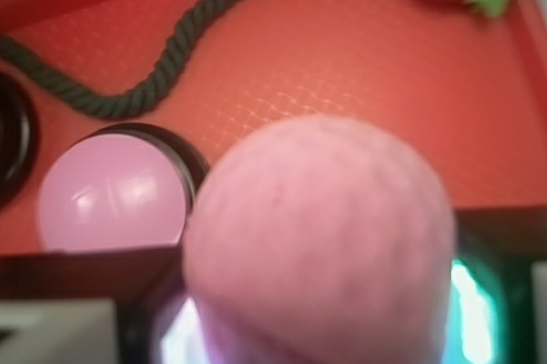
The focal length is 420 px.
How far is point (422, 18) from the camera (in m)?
0.268
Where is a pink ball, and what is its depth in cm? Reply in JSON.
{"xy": [115, 193], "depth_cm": 20.5}
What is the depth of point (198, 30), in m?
0.254
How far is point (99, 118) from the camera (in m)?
0.244
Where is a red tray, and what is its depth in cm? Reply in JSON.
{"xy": [327, 40], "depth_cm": 26.2}
